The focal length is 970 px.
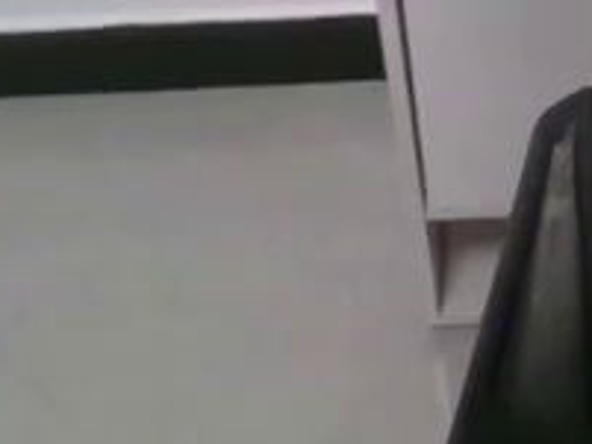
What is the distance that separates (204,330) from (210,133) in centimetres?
13.6

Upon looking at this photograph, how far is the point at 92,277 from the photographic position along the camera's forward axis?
1.925 feet

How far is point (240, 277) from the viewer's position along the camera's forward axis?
0.570m

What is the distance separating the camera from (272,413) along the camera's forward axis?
52.1 centimetres

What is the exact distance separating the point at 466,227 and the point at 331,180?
0.322ft

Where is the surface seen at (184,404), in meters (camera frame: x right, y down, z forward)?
(-0.055, 0.095, 0.533)

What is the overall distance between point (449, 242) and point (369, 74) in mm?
149

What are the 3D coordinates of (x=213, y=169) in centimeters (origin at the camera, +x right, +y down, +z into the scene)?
(-4.8, -3.3, 61.4)

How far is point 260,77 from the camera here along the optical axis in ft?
2.073

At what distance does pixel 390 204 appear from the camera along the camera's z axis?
22.88 inches

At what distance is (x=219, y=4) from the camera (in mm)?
597

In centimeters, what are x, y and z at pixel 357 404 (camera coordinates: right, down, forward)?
(3.3, 9.5, 51.4)

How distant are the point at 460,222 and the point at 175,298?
0.165 m

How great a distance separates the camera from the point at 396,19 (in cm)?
34.9

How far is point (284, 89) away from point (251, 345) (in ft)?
0.586

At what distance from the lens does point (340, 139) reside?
0.609 meters

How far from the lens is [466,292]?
524 millimetres

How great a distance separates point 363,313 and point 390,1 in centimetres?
23.8
